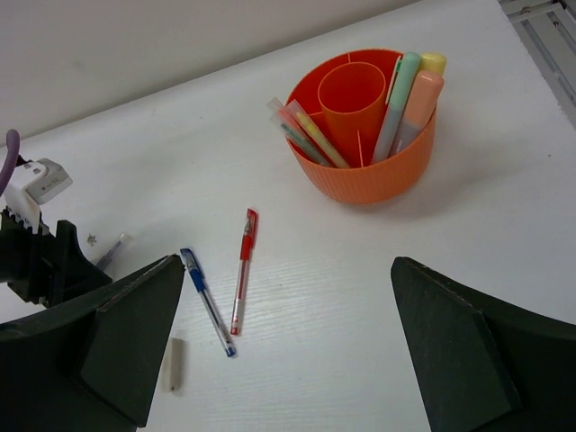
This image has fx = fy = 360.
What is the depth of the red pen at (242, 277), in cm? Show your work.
Physical size ≈ 14.7 cm
Endpoints: (234, 335), (252, 210)
Size in pixels = √((252 − 234)² + (335 − 210)²) = 126 px
Depth = focal length × physical size / size in pixels = 360 × 14.7 / 126 = 42.0 cm
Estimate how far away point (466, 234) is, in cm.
35.0
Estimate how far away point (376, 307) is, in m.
0.348
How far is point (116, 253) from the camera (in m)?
0.484
